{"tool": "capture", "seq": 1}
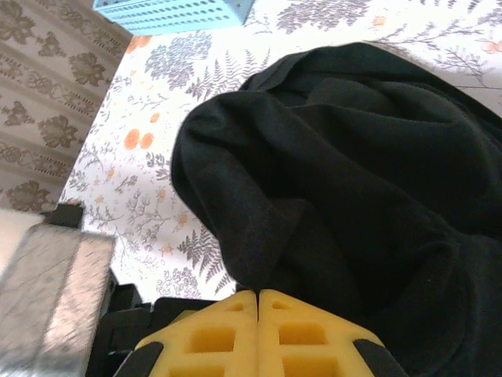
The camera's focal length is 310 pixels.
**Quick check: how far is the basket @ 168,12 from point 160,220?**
0.307 meters

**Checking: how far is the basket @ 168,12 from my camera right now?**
0.451 meters

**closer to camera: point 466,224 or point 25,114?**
point 466,224

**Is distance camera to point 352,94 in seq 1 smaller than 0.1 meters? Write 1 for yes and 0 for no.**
0

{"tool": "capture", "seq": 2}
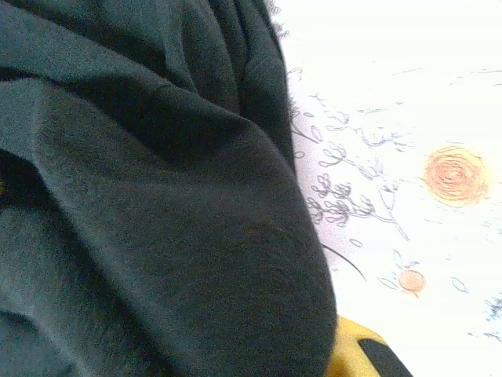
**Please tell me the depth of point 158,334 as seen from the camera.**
0.063 meters

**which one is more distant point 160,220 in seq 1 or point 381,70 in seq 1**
point 160,220 in seq 1

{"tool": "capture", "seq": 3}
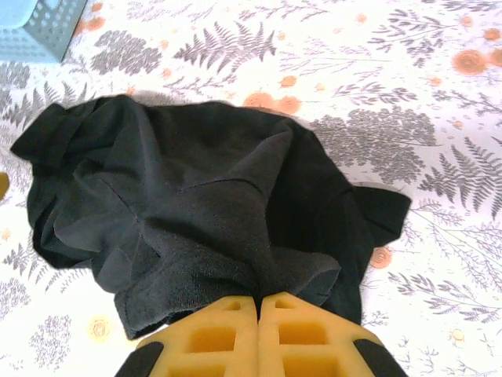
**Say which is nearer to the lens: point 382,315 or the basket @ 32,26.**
point 382,315

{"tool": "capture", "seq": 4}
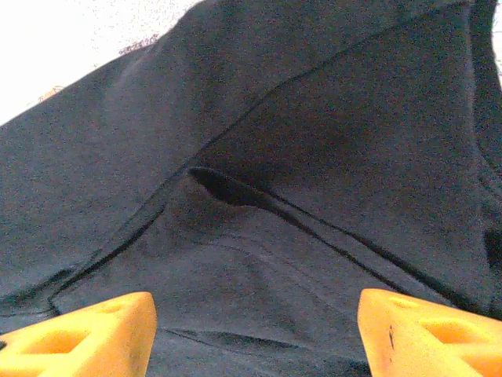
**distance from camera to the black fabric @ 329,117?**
0.154 meters

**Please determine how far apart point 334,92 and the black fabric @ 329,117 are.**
0.013 meters

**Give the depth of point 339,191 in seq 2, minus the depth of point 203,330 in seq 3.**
0.111 meters

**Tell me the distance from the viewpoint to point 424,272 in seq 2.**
0.168 meters

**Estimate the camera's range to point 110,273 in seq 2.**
0.070 meters

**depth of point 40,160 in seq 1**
0.599 meters

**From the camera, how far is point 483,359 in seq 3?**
0.294 meters

